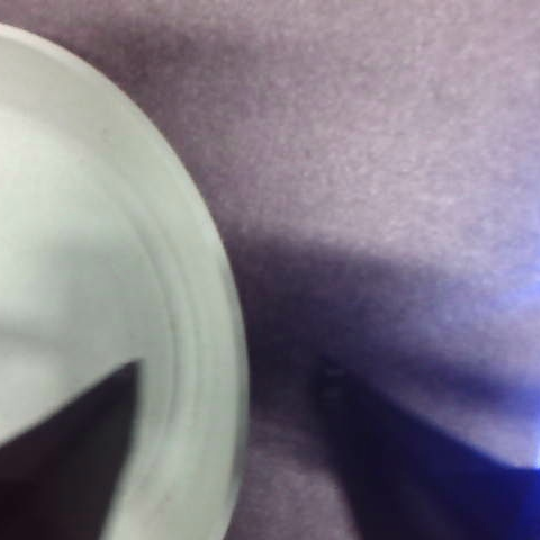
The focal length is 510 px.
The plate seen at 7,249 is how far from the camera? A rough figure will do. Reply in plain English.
The depth at the plate seen at 7,249 is 16 centimeters.
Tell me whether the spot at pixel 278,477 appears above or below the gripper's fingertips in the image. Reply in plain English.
In the image, the spot at pixel 278,477 is below the gripper's fingertips.
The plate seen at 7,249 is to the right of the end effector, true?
no
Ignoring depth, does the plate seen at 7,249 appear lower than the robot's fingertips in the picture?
No.
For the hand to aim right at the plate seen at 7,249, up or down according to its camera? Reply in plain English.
To line up on the plate seen at 7,249, the camera view shows the gripper should go up.
